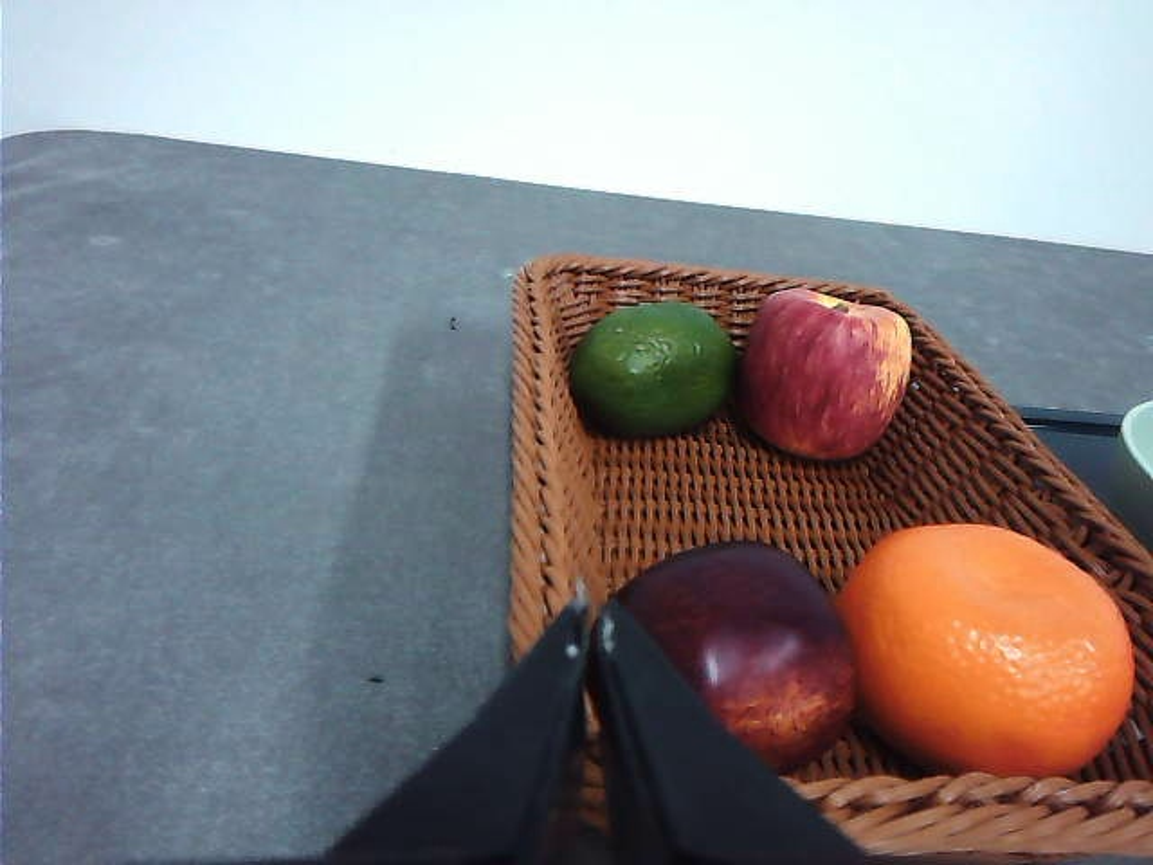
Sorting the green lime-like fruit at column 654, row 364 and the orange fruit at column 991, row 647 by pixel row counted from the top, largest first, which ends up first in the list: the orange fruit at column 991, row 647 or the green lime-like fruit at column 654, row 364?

the orange fruit

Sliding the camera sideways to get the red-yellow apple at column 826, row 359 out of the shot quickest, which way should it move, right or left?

left

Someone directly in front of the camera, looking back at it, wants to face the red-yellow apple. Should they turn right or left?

left

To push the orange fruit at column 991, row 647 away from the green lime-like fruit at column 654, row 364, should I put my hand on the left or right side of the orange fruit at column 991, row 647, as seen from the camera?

left

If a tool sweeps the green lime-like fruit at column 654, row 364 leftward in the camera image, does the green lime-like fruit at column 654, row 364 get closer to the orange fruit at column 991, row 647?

no

